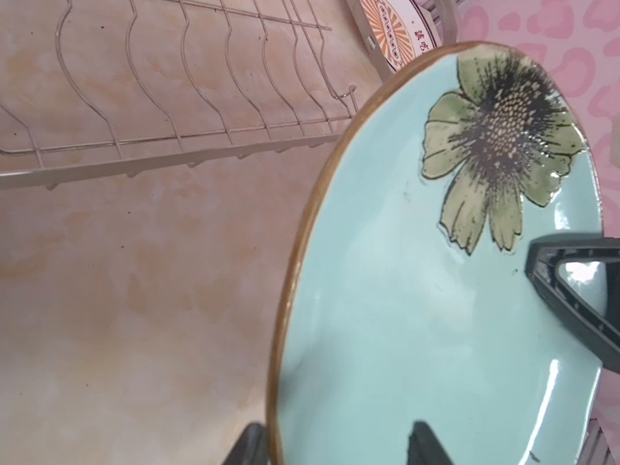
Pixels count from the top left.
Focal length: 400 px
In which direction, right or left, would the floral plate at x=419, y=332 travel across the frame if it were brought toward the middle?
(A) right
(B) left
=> B
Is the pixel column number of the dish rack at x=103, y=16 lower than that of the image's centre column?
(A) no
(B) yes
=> B
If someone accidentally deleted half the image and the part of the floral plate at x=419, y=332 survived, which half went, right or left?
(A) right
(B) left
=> B
